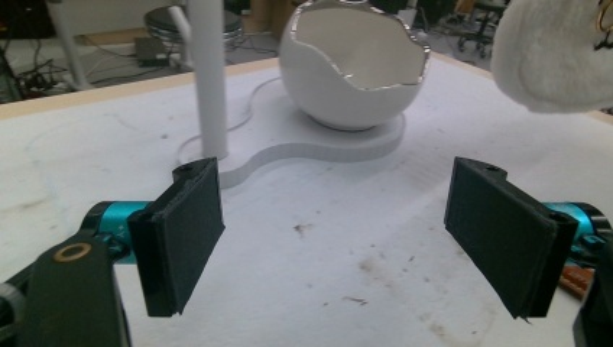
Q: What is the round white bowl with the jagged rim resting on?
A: It is resting on a flat white base with a curved edge.
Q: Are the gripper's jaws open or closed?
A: Open
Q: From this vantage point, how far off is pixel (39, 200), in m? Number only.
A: 0.207
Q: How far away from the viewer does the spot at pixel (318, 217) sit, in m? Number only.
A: 0.228
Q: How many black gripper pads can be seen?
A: Two
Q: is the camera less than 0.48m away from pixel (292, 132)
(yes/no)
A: Yes
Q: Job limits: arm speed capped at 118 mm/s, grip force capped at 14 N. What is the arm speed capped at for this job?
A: 118 mm/s
